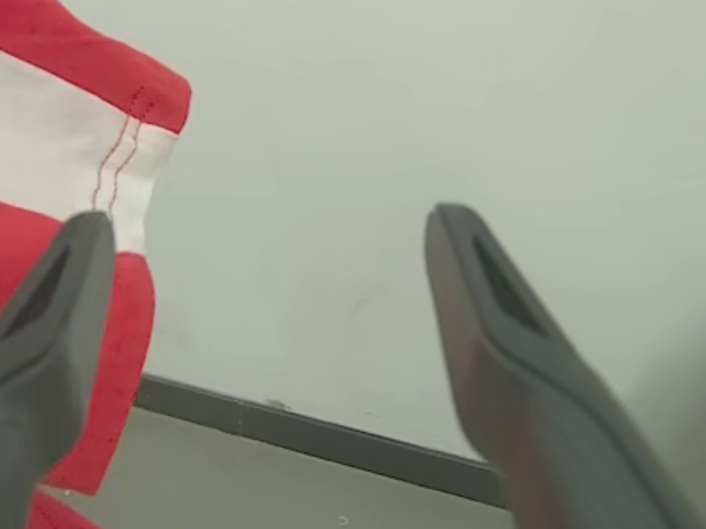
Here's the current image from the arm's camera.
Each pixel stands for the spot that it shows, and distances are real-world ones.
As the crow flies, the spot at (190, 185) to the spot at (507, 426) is 589mm.
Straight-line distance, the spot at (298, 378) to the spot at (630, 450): 673mm.
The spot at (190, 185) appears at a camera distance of 650mm.
